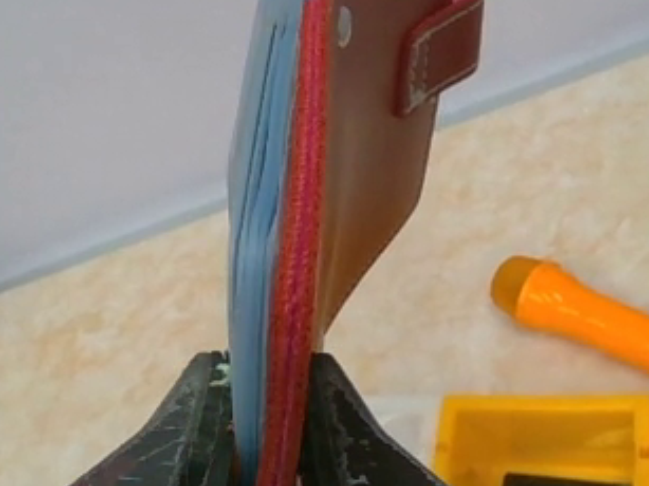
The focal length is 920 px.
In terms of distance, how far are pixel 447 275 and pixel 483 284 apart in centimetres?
3.1

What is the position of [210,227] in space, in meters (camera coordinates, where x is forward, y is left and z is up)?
(0.854, 0.107, 0.015)

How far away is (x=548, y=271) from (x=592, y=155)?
151 millimetres

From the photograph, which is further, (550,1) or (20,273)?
(20,273)

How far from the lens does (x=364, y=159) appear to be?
16.3 centimetres

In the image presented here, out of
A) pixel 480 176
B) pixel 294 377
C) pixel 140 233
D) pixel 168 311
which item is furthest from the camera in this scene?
pixel 140 233

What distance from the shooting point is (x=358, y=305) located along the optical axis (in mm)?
726

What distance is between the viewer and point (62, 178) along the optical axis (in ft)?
2.821

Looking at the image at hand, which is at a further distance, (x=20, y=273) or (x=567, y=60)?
(x=20, y=273)

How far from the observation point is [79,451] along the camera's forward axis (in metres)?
0.749

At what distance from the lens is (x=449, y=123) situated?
2.658 ft

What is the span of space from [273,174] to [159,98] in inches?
28.06

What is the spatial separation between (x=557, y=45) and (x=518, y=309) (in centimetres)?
28.4

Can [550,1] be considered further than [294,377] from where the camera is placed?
Yes

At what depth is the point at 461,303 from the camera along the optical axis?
688 millimetres

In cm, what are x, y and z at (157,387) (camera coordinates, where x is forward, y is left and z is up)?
(75.8, 14.0, -12.1)

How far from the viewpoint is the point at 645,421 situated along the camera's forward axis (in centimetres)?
49.4

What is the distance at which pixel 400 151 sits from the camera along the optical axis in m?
0.179

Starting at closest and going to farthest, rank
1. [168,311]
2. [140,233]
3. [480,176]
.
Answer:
[480,176] → [168,311] → [140,233]

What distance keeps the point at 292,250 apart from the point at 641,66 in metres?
0.721

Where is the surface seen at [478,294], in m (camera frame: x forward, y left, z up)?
(0.685, -0.114, -0.039)

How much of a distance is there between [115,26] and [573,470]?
0.488m

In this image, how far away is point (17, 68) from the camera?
76.7cm
